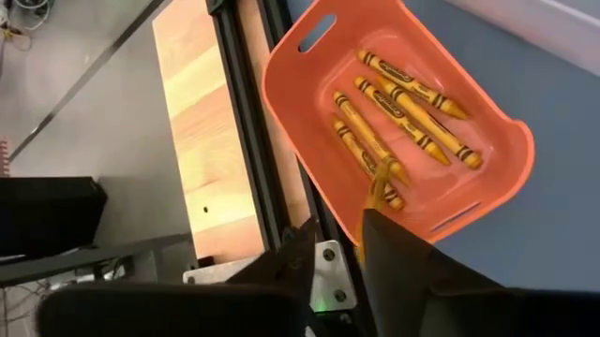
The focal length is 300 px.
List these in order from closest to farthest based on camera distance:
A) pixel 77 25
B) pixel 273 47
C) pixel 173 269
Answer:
pixel 273 47 < pixel 173 269 < pixel 77 25

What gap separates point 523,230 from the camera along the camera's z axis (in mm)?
181

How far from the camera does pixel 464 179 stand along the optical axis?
0.196 metres

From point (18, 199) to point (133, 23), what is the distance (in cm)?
128.1

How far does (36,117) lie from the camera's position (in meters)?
2.984

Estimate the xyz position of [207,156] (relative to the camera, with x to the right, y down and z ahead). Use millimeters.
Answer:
(-105, -16, 335)

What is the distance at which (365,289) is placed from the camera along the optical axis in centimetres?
22.1

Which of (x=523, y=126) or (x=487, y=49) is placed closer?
(x=523, y=126)

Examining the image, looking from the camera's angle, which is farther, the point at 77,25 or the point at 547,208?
the point at 77,25

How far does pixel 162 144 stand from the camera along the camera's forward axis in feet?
5.905

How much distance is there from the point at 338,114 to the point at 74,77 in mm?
3051

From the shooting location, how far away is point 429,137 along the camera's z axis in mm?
204

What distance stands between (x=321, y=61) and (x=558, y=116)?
0.154 meters

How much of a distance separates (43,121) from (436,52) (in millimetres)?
3748

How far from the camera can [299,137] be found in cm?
21.0

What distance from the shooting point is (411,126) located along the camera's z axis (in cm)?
20.9

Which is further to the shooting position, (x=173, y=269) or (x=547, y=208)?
(x=173, y=269)

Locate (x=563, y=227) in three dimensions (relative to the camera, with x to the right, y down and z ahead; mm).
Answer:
(149, 32, 171)

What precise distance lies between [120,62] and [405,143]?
7.907 feet

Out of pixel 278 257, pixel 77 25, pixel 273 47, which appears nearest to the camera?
pixel 278 257

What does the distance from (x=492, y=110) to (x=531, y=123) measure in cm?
4.2

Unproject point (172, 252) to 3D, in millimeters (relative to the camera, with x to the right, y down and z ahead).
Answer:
(-710, 441, 1653)

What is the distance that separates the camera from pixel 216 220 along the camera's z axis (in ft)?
1.075
